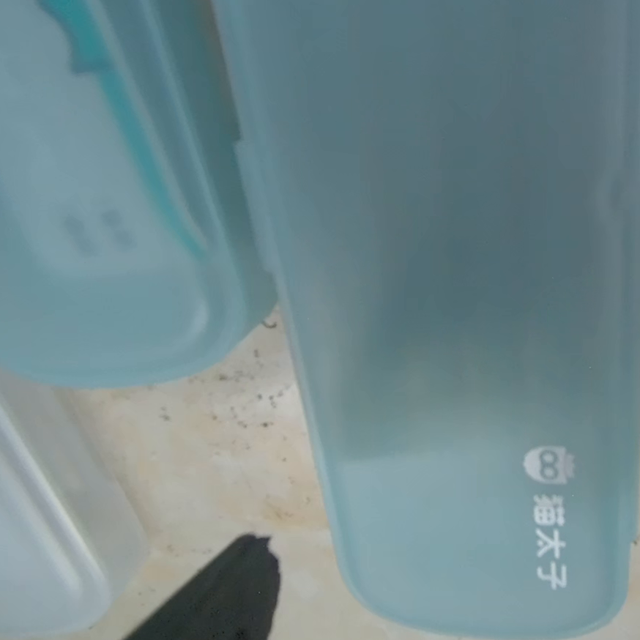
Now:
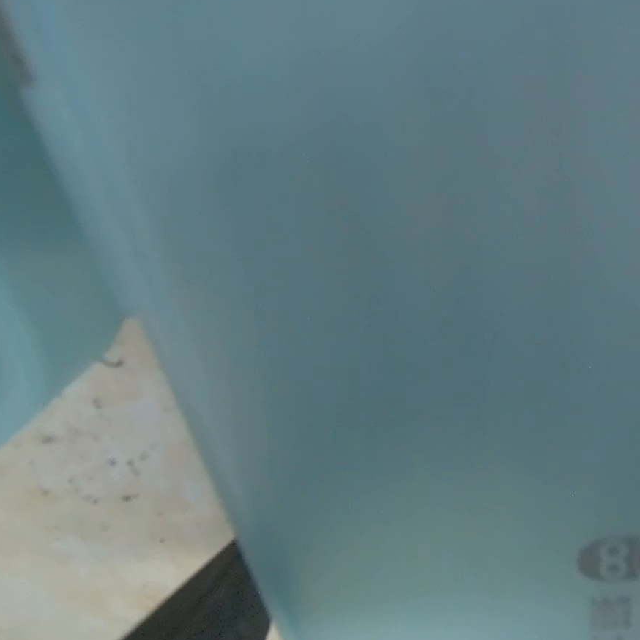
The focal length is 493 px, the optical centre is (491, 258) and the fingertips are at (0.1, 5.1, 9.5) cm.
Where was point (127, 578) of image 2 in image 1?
[257, 489]
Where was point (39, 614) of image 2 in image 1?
[195, 514]
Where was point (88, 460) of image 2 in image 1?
[245, 394]
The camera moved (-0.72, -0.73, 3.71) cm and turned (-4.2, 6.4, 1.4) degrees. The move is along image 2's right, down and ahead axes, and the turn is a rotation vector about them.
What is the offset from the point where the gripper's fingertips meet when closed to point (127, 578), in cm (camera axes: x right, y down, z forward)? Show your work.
In image 1: (257, 489)
Lens distortion: small
Corrected for the turn = (257, 489) rotated by (4.2, -6.4, -1.4) degrees = (200, 465)
Parallax in y = 465 - 578 = -113 px
Pixels from centre = 465 - 258 = 207 px
Depth = (focal length * move down - pixels from centre * move ahead) / parallax = (493 * (-0.73) - 207 * 3.71) / (-113) = (-359.89 - 767.97) / (-113) = -1127.86 / (-113) = 10.0 cm
Right of the camera: about -7.4 cm
Down from the camera: about 6.0 cm
From the fingertips = (right, down, depth) - fingertips = (-7.4, 6.0, 10.0) - (0.1, 5.1, 9.5) = (-7.5, 0.9, 0.5) cm
Between the fingers? no
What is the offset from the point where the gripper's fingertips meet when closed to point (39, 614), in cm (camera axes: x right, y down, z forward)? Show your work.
In image 1: (195, 514)
Lens distortion: small
Corrected for the turn = (195, 514) rotated by (4.2, -6.4, -1.4) degrees = (134, 495)
Parallax in y = 495 - 614 = -119 px
Pixels from centre = 495 - 258 = 237 px
Depth = (focal length * move down - pixels from centre * move ahead) / parallax = (493 * (-0.73) - 237 * 3.71) / (-119) = (-359.89 - 879.27) / (-119) = -1239.16 / (-119) = 10.4 cm
Right of the camera: about -9.6 cm
Down from the camera: about 7.0 cm
From the fingertips = (right, down, depth) - fingertips = (-9.6, 7.0, 10.4) - (0.1, 5.1, 9.5) = (-9.7, 1.9, 0.9) cm
Between the fingers? no
